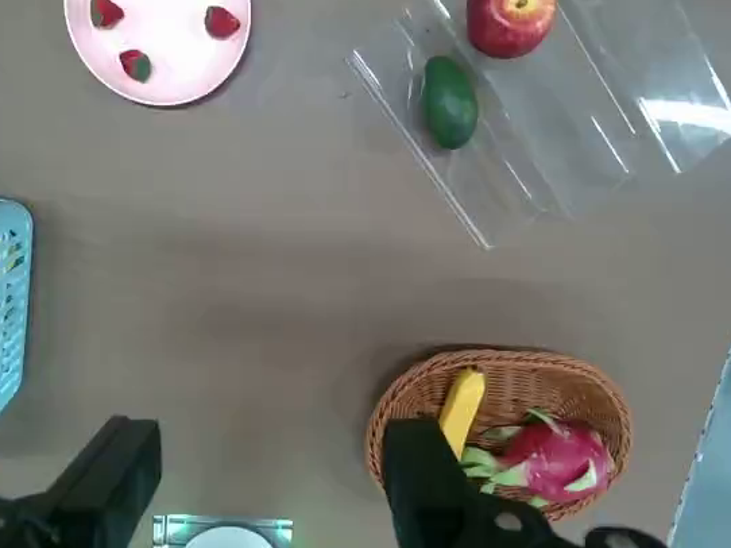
How do the red apple and the green avocado compare, which is closer to the camera? -> The red apple.
how wide the green avocado is? [meters] Roughly is fine. -> Approximately 0.06 m.
I'd like to know which is nearer the camera: the light blue plastic basket seen at <10, 284> or the brown wicker basket seen at <507, 385>. -> The light blue plastic basket.
Let me check the distance from the light blue plastic basket seen at <10, 284> to the red apple seen at <510, 7>. [meters] Roughly is fine. -> Approximately 0.58 m.
What is the longest dimension of the green avocado? [meters] Roughly is fine. -> Approximately 0.10 m.
